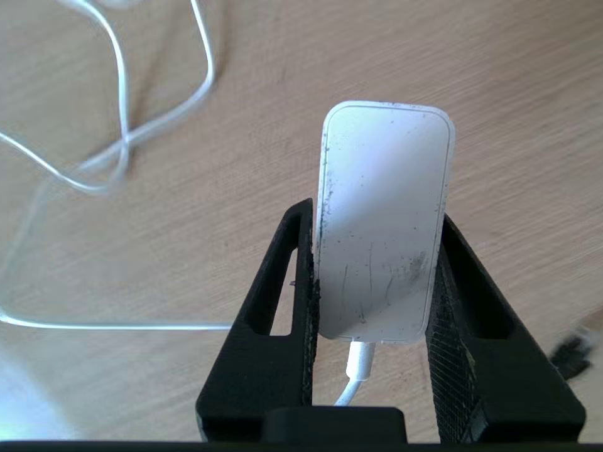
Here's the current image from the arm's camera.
Of pixel <78, 58> and the adapter seen at <382, 220>, the more remote from the camera is pixel <78, 58>.
Of pixel <102, 129> and pixel <297, 347>, the more remote from the camera is pixel <102, 129>.
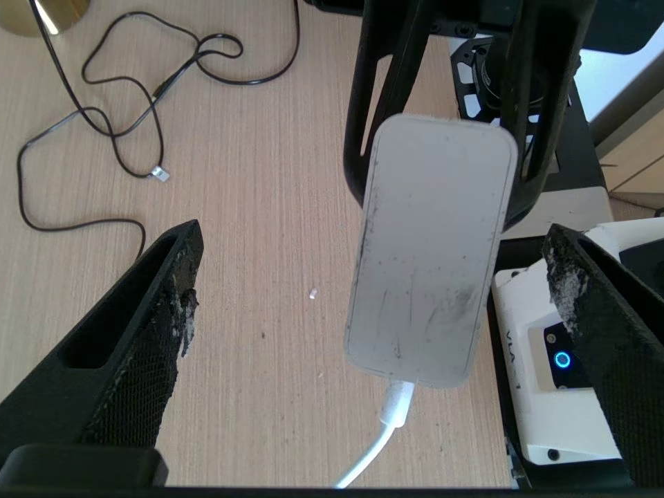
Of pixel <5, 238> and the adapter seen at <429, 250>, the more remote from the camera is pixel <5, 238>.
Of pixel <446, 91> and pixel <333, 445>, the more remote from the camera is pixel <446, 91>.
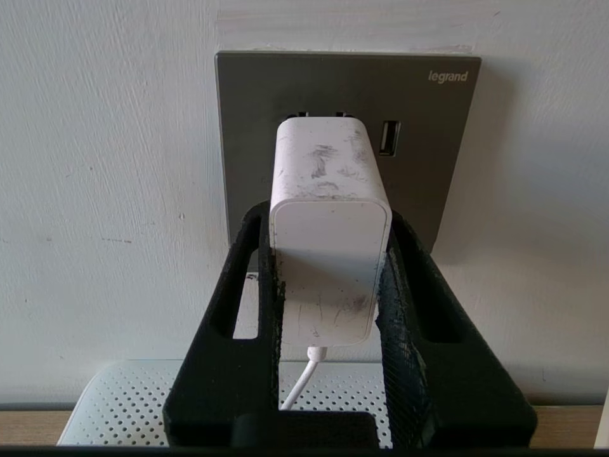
Of the adapter seen at <328, 222> and the socket seen at <439, 145>, the more remote from the camera is the socket.
Of pixel <59, 146> and the router seen at <135, 406>, the more remote from the camera is the router seen at <135, 406>.
